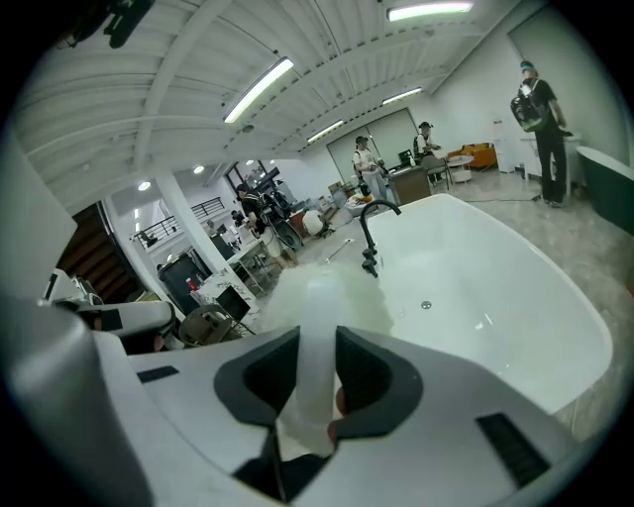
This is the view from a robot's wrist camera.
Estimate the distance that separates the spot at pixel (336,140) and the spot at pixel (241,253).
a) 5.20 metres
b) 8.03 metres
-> a) 5.20 metres
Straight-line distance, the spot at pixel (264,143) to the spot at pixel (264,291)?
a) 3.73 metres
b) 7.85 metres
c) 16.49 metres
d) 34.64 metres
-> a) 3.73 metres
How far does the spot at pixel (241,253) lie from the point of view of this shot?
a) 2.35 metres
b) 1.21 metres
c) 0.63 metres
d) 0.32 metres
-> a) 2.35 metres
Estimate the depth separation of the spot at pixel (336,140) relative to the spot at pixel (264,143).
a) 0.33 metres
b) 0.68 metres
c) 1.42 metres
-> c) 1.42 metres
